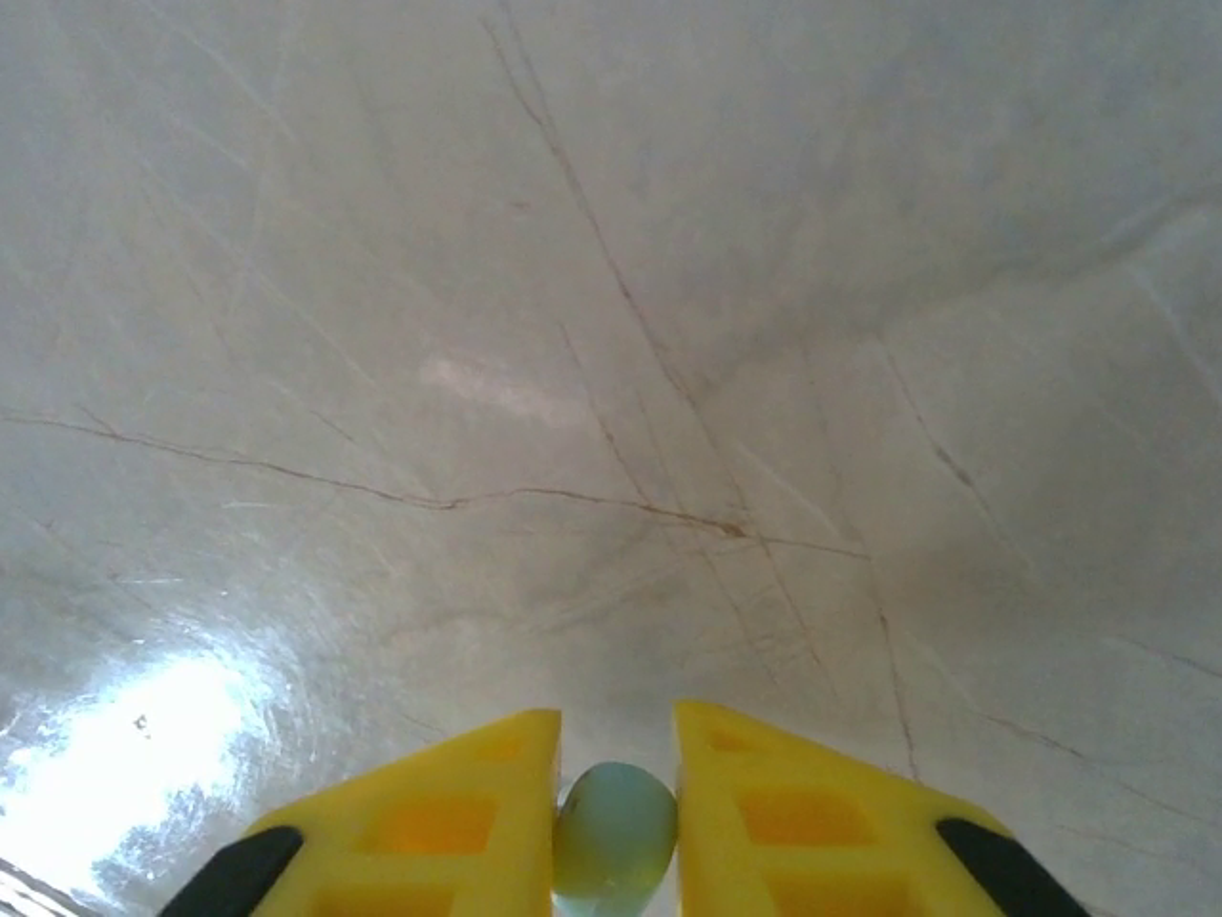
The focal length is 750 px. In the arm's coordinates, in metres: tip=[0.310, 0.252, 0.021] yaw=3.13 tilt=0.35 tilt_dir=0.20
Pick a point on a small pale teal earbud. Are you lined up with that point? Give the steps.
Small pale teal earbud: at (615, 831)
Going straight down, the gripper lands at: (614, 744)
Error right in the picture: about 0.004 m
Error up in the picture: about -0.001 m
Picture right, in the arm's axes = (cos(yaw), sin(yaw)) = (cos(3.13), sin(3.13)) = (-1.000, 0.012)
Picture up, in the arm's axes = (-sin(yaw), cos(yaw)) = (-0.012, -1.000)
Move = error right * picture right + error up * picture up = 0.004 * (-1.000, 0.012) + (-0.001) * (-0.012, -1.000) = (-0.004, 0.001) m
Goal = tip + move = (0.310, 0.252) + (-0.004, 0.001) = (0.306, 0.253) m
Length of the move = sqrt((-0.004)^2 + 0.001^2) = 0.004 m
Lined up (within 0.02 m)? 0.004 < 0.02, so yes
